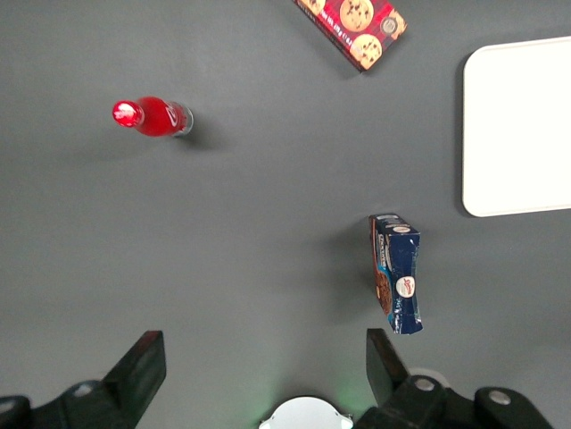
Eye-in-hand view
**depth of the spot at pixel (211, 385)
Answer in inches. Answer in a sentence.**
Relative to the camera, the spot at pixel (211, 385) sits at a depth of 26.8 inches.

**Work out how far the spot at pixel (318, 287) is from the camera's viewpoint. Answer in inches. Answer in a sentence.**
From where the picture was taken, the spot at pixel (318, 287) is about 24.5 inches away.

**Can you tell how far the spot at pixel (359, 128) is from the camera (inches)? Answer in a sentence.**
The spot at pixel (359, 128) is at a depth of 21.5 inches.

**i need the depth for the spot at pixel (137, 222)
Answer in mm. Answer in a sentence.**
The spot at pixel (137, 222) appears at a camera distance of 587 millimeters.

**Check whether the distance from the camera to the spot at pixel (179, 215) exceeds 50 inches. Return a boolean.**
false

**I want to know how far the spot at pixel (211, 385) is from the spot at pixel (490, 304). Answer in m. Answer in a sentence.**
The segment joining the spot at pixel (211, 385) and the spot at pixel (490, 304) has a length of 0.552 meters.

